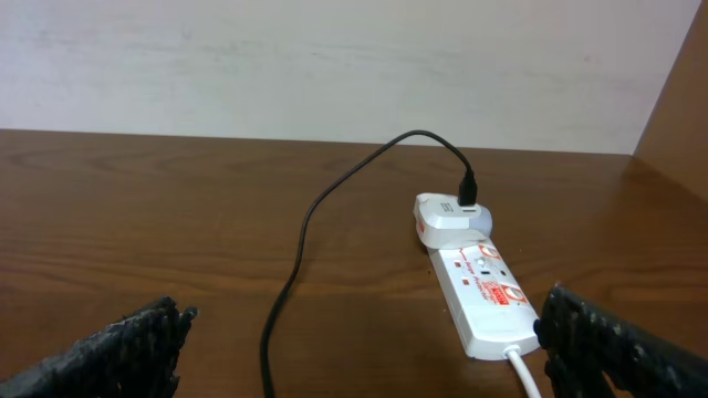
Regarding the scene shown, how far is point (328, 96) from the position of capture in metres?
0.58

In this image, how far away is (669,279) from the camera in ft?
1.21

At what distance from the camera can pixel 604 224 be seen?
448 mm

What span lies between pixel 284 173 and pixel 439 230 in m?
0.25

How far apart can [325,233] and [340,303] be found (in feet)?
0.33

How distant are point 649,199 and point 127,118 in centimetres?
81.2

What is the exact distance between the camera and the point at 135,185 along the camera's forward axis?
0.45 meters

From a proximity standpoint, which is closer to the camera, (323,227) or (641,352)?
(641,352)

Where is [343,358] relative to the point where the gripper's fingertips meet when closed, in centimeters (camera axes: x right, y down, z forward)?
(-0.5, 8.4, 16.9)

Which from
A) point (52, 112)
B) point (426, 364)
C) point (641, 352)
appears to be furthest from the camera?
point (52, 112)

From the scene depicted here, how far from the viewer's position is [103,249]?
0.35 metres

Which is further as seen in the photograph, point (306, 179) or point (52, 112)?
point (52, 112)

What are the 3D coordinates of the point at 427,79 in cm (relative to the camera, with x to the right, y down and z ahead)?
(12.3, -18.8, 57.1)

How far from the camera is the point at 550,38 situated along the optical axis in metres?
0.54

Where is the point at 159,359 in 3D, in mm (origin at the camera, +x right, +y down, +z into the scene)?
(-45, 38, 83)

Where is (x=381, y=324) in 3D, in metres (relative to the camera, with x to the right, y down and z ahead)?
(0.025, 0.104, 0.293)

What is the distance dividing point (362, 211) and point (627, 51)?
0.50 meters

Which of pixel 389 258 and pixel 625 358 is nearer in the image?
pixel 625 358

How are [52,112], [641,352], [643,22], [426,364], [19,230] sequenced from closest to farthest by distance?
[641,352] < [426,364] < [19,230] < [643,22] < [52,112]

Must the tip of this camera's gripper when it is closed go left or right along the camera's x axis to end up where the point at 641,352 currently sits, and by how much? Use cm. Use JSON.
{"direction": "right", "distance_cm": 5.2}

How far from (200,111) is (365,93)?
10.67 inches

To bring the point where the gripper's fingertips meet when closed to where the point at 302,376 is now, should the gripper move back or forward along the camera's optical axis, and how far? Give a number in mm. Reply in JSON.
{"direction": "forward", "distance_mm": 155}

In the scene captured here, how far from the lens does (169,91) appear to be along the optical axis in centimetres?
56.6

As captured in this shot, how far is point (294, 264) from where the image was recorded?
34.9 centimetres

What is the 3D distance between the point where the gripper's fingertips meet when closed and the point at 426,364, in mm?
198

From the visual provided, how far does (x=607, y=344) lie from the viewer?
0.230ft

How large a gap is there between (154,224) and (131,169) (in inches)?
5.81
